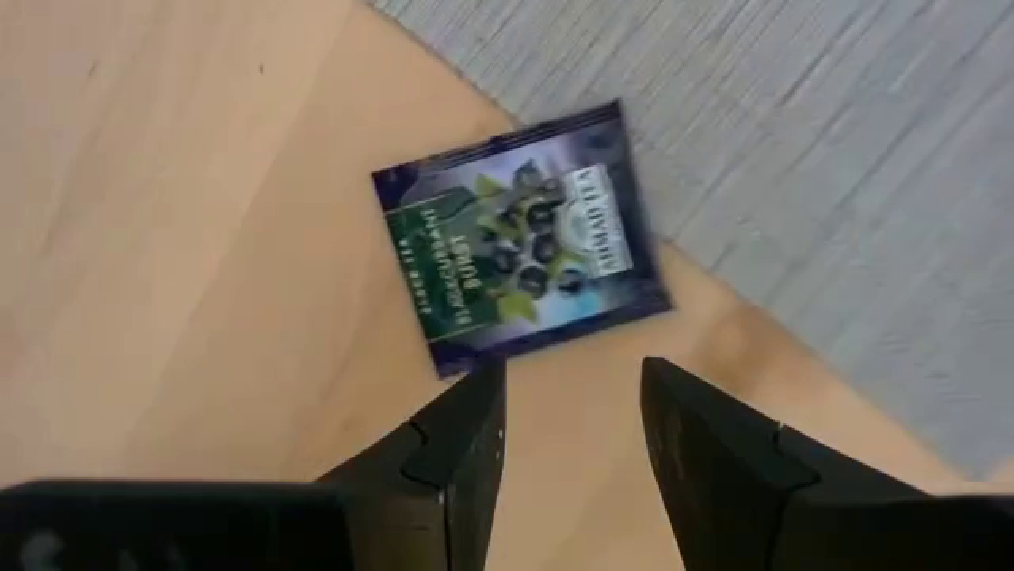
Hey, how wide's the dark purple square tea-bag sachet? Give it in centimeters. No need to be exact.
8 cm

